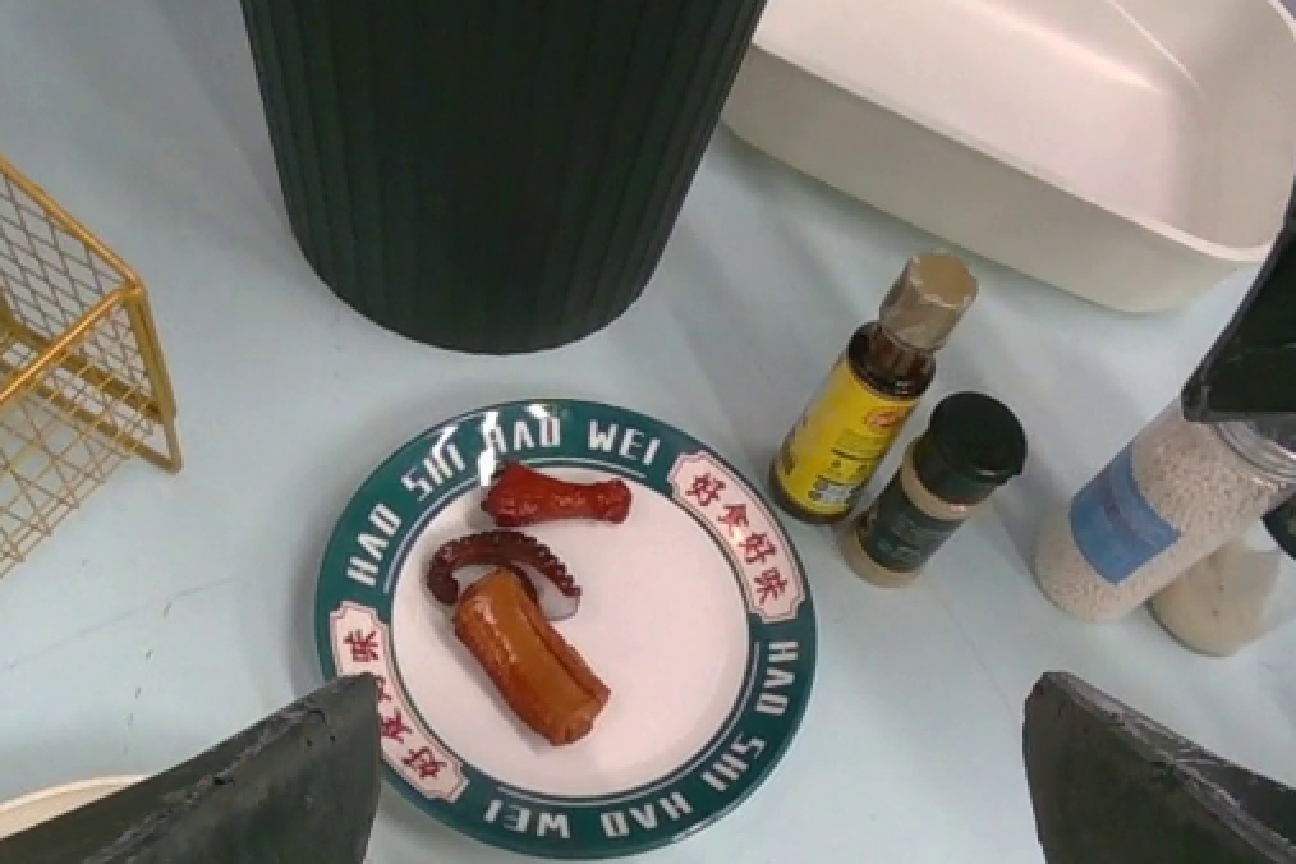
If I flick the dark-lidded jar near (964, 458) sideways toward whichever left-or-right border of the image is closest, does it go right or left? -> right
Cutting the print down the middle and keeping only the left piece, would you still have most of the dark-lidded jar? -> no
